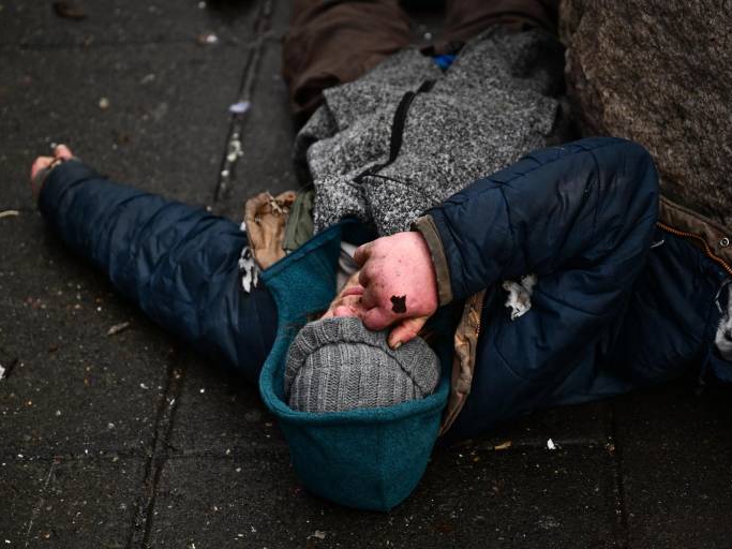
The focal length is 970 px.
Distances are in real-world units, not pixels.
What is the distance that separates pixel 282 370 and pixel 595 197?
0.78m

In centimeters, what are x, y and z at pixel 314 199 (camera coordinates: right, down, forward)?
(-13, -19, 247)

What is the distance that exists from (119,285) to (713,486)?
5.29 feet

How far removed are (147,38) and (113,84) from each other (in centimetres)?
31

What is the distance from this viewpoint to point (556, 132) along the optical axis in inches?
102

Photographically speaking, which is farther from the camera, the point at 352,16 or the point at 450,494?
the point at 352,16

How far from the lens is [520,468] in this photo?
229 centimetres

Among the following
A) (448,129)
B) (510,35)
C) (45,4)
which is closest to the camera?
(448,129)

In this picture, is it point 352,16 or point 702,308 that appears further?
point 352,16

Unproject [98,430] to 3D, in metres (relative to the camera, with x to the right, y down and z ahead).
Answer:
(-0.68, 0.39, 2.44)

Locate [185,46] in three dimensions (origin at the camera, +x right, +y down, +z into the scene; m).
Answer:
(-0.69, -0.87, 3.68)

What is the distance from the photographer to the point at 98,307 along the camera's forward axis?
275 cm

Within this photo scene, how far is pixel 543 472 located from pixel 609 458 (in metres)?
0.16

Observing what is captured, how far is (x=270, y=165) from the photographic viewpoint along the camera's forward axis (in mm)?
3167

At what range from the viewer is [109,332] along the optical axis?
268 centimetres

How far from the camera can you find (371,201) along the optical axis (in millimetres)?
2271

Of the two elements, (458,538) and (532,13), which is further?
(532,13)

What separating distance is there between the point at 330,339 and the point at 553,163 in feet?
2.06

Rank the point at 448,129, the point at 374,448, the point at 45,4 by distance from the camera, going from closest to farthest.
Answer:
1. the point at 374,448
2. the point at 448,129
3. the point at 45,4

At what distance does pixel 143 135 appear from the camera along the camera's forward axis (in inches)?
130

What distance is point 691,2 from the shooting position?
7.01 feet

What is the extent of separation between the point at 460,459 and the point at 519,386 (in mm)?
265

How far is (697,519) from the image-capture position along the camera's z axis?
2.15 meters
